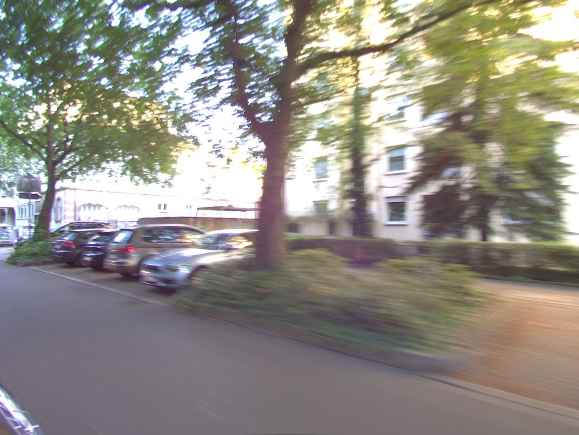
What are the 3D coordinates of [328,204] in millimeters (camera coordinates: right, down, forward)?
(1527, -489, 14303)

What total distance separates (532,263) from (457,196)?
5427 mm

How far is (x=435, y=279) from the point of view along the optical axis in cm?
725

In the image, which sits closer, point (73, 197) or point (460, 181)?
point (460, 181)

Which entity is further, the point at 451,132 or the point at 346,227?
the point at 346,227

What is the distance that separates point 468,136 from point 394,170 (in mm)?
9094

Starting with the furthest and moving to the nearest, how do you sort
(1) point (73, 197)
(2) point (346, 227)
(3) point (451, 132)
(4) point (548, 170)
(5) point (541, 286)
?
(1) point (73, 197), (2) point (346, 227), (3) point (451, 132), (4) point (548, 170), (5) point (541, 286)

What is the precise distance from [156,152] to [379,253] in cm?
794

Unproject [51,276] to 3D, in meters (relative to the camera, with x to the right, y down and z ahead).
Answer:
(-7.74, 1.84, 11.72)

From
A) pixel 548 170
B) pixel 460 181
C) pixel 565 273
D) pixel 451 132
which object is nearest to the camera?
pixel 565 273

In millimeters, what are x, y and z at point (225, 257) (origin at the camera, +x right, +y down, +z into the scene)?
(-1576, 941, 8843)

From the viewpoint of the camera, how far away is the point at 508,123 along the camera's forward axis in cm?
973

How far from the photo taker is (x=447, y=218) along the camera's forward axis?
41.2 feet

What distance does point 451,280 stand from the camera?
6684mm

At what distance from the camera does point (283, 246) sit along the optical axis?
21.4 feet

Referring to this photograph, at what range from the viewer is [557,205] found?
1322cm

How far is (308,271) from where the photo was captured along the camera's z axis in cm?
779

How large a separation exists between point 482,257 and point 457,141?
4480 mm

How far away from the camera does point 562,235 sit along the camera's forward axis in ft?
34.8

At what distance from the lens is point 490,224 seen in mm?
11088

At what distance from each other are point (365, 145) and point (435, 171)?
9.37 ft

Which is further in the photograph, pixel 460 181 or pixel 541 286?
pixel 460 181

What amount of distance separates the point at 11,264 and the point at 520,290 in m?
17.7
